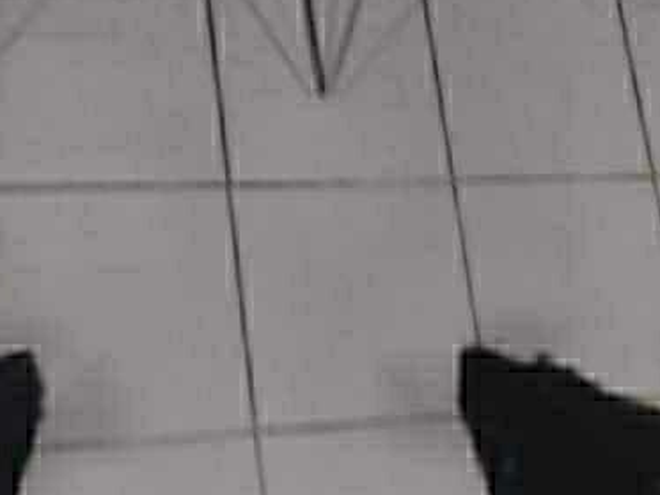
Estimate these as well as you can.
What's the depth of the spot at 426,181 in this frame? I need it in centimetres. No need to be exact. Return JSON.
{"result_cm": 138}

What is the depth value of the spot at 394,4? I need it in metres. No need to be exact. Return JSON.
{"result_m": 1.44}

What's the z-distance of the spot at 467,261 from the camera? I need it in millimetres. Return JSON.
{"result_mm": 1359}

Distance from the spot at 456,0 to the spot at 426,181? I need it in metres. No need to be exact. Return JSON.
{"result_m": 0.24}

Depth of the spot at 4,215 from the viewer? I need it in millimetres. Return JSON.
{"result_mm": 1219}

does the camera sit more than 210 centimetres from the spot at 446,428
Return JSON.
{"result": false}

